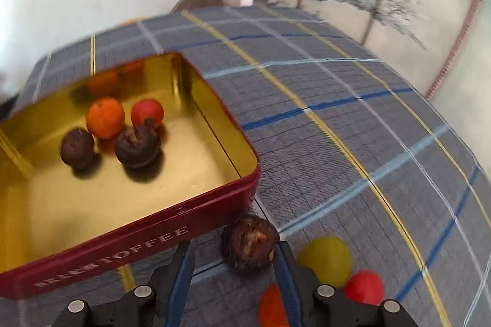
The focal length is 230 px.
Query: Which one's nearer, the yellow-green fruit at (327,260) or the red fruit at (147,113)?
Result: the yellow-green fruit
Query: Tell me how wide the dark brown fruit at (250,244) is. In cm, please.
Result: 3.9 centimeters
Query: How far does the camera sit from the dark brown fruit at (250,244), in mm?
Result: Approximately 134 millimeters.
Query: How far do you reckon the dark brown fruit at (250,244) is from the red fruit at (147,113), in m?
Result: Approximately 0.142 meters.
